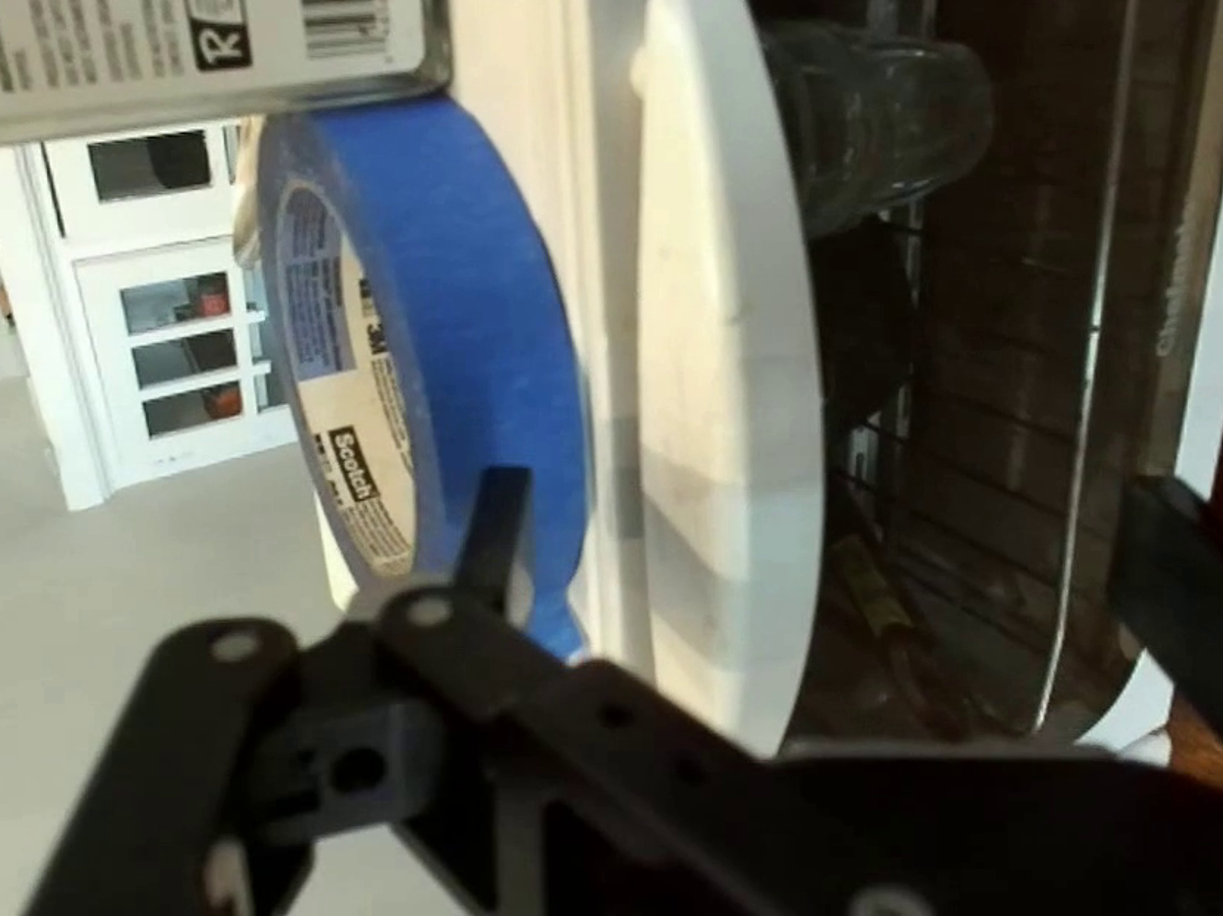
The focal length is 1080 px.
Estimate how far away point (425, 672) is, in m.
0.10
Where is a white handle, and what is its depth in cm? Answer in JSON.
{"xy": [734, 357], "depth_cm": 14.5}
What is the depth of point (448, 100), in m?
0.19
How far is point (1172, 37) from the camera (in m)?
0.25
